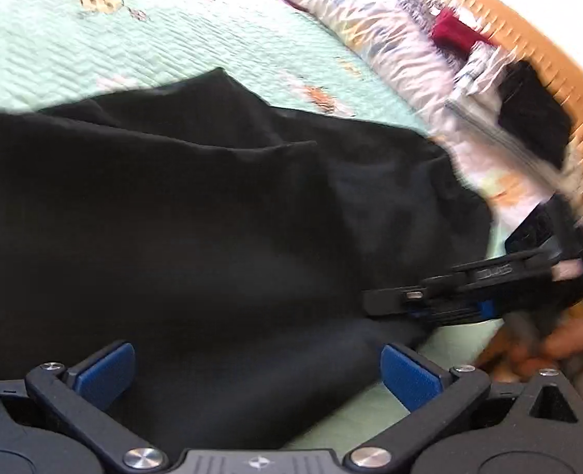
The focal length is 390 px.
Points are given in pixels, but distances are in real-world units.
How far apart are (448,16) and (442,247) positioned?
28.70 inches

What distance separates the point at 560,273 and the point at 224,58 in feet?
1.431

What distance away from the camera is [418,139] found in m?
0.512

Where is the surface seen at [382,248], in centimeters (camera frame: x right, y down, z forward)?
(8.1, 1.0, 33.7)

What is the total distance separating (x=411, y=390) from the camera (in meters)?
0.115

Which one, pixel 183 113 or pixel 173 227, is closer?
pixel 173 227

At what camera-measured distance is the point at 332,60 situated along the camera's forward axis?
0.761 metres

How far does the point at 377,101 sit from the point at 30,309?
27.62 inches

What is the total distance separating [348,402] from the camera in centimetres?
21.0

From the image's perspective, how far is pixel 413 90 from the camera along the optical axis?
2.731 feet

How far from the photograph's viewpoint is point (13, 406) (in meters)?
0.071

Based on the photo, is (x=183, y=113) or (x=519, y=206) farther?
(x=519, y=206)

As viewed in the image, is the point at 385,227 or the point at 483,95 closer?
the point at 385,227

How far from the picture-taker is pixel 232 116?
30.6 cm

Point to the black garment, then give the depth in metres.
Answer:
[130, 217], 0.196 metres

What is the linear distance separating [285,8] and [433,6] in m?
0.421

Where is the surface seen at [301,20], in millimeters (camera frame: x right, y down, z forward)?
(36, -580, 921)

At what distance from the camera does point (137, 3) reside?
45.8 centimetres
